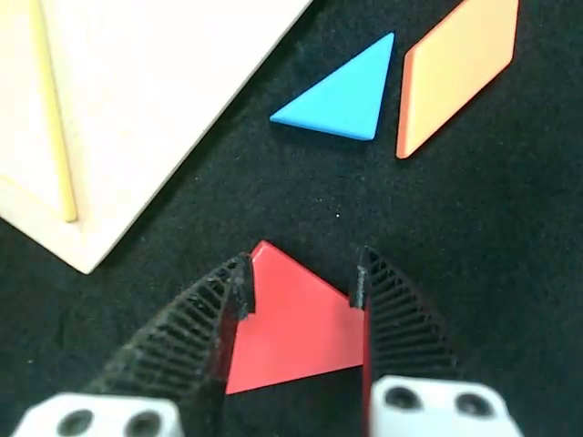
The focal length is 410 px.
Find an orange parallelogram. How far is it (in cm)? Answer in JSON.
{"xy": [455, 68], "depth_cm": 13.6}
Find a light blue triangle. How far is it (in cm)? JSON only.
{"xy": [342, 96], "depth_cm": 13.2}
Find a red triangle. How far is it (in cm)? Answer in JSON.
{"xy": [291, 332], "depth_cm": 14.2}
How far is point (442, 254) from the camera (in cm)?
15.3
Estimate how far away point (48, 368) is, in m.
0.138
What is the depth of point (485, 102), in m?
0.147
